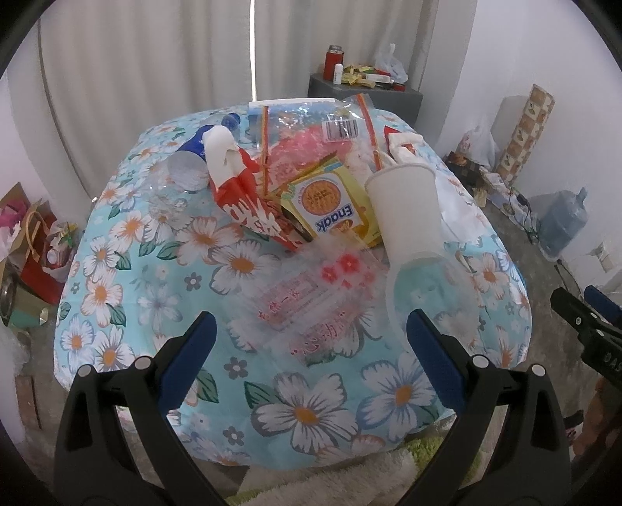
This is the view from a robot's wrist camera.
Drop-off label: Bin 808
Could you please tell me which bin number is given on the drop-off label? Bin 808
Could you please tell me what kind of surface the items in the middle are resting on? A table with a floral cloth
quick q: the flowered cloth @ [241, 269] under 9.7 cm from the cam? No.
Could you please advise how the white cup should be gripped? Please grip it gently around its sides so that it doesn't get crushed.
What is the distance between the camera and the red-and-white wrapper @ [241, 187]? 18.4 cm.
please estimate depth for the surface at [486, 109] 106.5 cm.
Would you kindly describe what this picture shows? Two dark gripper arms with blue pads reach toward a cluttered pile of plastic bags, snack packaging and a white cup, with curtains and more household items in the background.
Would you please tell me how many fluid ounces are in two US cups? Two US cups equal 16 US fluid ounces.
Relative to the yellow Enaak snack box @ [331, 206], how far back does the surface at [498, 150] sit? 89.1 cm.
